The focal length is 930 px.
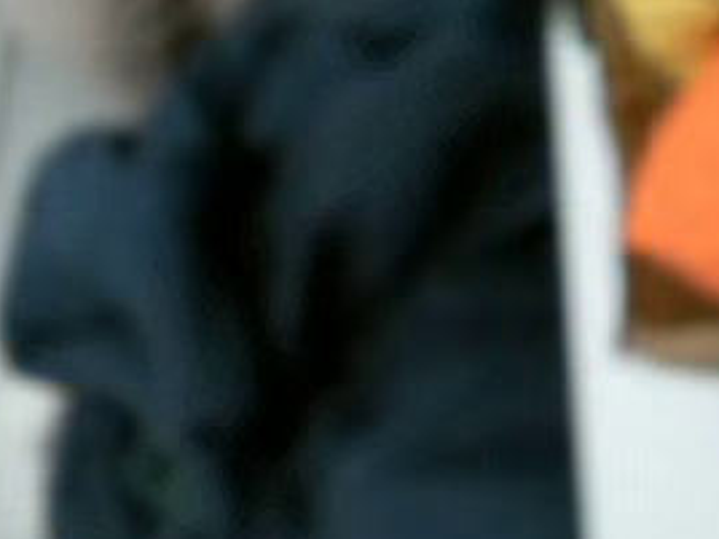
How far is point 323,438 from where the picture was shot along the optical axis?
0.55 metres

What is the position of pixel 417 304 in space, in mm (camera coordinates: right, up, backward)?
(30, -18, -489)

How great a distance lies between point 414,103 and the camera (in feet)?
1.56

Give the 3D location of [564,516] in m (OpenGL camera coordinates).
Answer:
(0.087, -0.104, -0.415)

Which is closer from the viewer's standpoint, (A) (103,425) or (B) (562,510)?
(B) (562,510)

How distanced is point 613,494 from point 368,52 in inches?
11.69

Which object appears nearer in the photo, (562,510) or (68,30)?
(562,510)

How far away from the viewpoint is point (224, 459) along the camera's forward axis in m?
0.58

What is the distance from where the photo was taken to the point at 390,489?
47.9cm

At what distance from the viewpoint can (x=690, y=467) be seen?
1.003 ft

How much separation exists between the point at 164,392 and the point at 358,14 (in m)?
0.26

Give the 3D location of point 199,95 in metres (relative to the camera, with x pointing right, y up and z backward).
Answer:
(-0.108, 0.118, -0.619)

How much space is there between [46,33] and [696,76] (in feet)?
2.52

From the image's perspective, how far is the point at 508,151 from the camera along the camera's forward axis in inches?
18.29

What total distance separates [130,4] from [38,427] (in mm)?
496

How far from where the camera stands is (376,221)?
0.49 metres

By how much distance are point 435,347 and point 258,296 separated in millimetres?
131

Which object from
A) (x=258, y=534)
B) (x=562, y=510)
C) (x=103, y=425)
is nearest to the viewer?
(x=562, y=510)

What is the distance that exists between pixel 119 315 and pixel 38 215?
10.5 cm

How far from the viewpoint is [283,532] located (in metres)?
0.58

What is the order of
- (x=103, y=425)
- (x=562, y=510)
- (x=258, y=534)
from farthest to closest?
(x=103, y=425) > (x=258, y=534) > (x=562, y=510)

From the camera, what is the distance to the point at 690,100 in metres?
0.22
